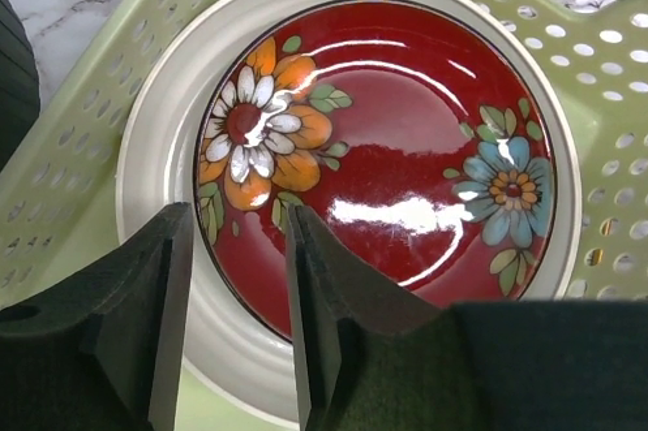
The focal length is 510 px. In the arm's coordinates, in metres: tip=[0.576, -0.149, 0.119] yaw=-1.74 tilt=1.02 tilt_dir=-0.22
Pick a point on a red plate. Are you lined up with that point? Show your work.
Red plate: at (372, 112)
Where the gripper would land if lowered vertically: (233, 220)
Gap right in the picture ≈ 0.064 m
Gap up in the picture ≈ 0.049 m
Picture right, in the arm's axes = (cos(yaw), sin(yaw)) = (cos(-1.74), sin(-1.74)) = (-0.168, -0.986)
Picture up, in the arm's axes = (-sin(yaw), cos(yaw)) = (0.986, -0.168)
Move = gap right × picture right + gap up × picture up = 0.064 × (-0.168, -0.986) + 0.049 × (0.986, -0.168) = (0.038, -0.071) m
Target = tip + move = (0.576, -0.149) + (0.038, -0.071) = (0.614, -0.220) m
Distance to move = √(0.038² + (-0.071)²) = 0.081 m
Lined up (within 0.02 m)? 0.081 ≥ 0.02, so no
